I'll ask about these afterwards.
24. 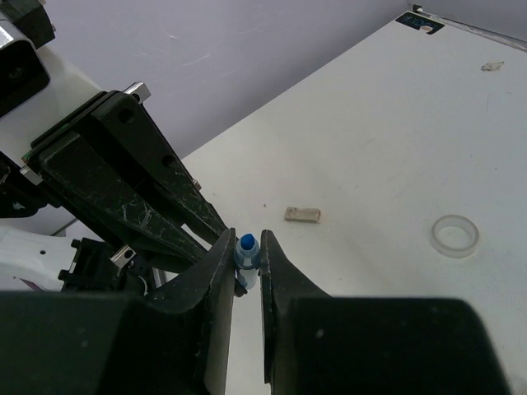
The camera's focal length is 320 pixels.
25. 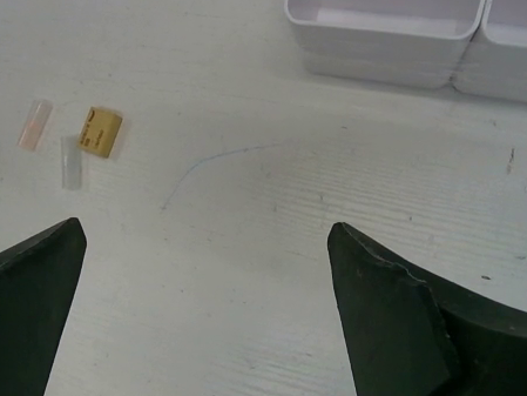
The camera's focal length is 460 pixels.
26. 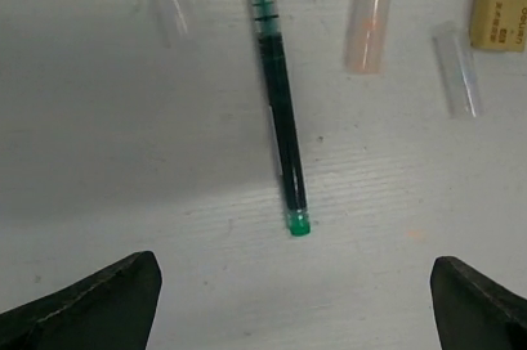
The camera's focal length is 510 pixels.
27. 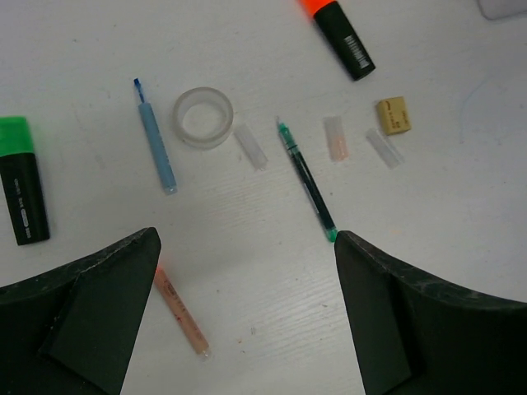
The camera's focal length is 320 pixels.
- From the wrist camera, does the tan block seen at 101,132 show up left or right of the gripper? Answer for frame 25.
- left
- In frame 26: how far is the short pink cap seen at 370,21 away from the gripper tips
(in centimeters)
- about 11.5 cm
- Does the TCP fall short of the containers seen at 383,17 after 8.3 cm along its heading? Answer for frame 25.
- yes
